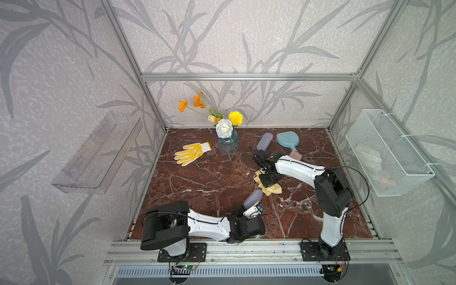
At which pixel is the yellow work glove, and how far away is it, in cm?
(191, 152), 109.5 cm
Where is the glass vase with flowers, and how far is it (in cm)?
(227, 134), 78.0 cm
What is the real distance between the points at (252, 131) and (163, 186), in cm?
65.1
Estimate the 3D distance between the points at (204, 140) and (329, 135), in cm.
86.4
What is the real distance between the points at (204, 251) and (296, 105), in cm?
96.3
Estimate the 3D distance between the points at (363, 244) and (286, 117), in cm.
80.2
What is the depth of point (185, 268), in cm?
71.3
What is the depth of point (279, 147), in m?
1.13
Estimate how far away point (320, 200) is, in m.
0.53
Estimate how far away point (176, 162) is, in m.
1.05
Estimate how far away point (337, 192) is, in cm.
52.0
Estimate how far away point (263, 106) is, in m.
1.15
